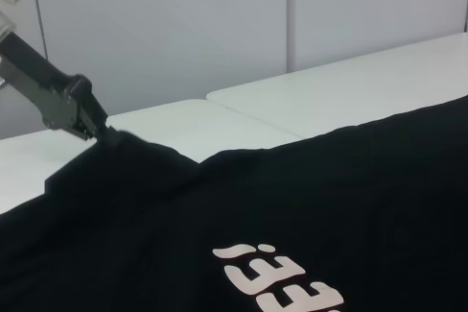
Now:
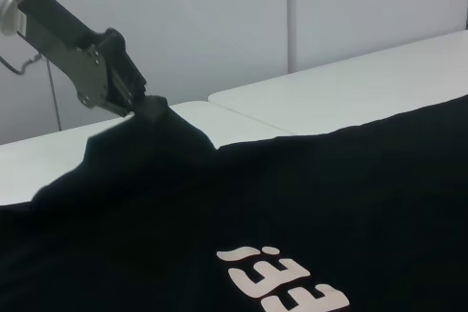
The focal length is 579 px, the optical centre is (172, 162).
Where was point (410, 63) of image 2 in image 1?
[409, 64]
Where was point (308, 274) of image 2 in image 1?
[303, 271]
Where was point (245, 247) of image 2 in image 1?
[241, 244]
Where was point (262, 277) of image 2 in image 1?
[257, 275]
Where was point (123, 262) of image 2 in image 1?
[119, 259]
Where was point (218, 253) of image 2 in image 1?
[214, 251]
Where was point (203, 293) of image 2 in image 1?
[199, 290]
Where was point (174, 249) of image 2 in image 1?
[170, 246]
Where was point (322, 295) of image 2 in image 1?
[317, 292]
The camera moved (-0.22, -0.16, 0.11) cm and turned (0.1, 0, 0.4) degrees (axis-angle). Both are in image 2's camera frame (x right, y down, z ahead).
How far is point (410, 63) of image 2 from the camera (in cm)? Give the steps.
In image 1: (409, 64)
Lens distortion: small
Corrected for the turn = (409, 64) rotated by (-0.1, 0, -0.4) degrees = (408, 63)
Shift in x = 408 − 410 = -2 px, too small to triangulate
Depth ≈ 95.7 cm
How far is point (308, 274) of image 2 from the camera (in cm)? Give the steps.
In image 1: (303, 271)
Lens distortion: small
Corrected for the turn = (303, 271) rotated by (-0.1, 0, -0.4) degrees = (304, 271)
Shift in x = 304 − 308 = -4 px, too small to triangulate
Depth ≈ 41.6 cm
